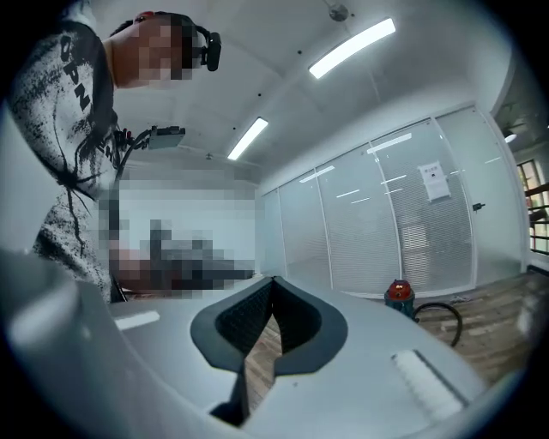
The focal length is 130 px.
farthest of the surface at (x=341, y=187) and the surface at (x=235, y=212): the surface at (x=235, y=212)
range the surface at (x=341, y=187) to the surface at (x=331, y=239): 0.91 m
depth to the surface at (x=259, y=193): 3.90 m
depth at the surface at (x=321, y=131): 2.35 m
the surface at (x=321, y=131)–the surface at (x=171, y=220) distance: 3.90 m
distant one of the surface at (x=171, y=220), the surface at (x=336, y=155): the surface at (x=171, y=220)
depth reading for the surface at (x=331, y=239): 2.13 m
